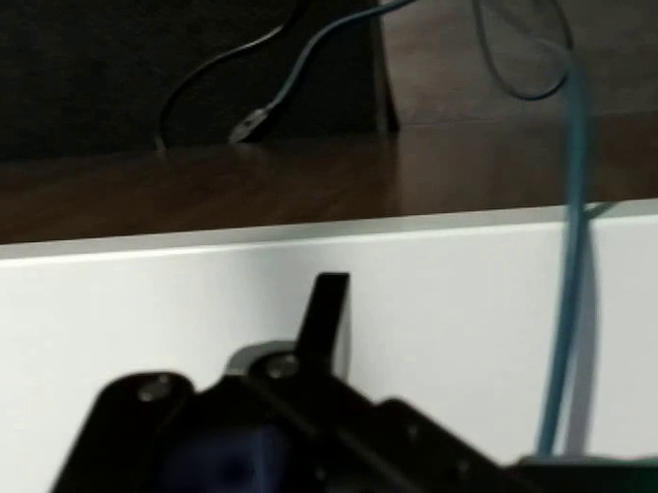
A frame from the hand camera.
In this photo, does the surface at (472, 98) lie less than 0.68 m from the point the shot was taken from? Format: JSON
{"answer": false}
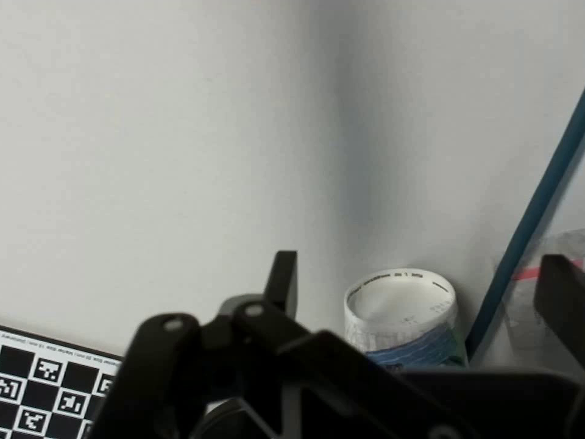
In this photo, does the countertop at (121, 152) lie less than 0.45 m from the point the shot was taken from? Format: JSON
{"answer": true}
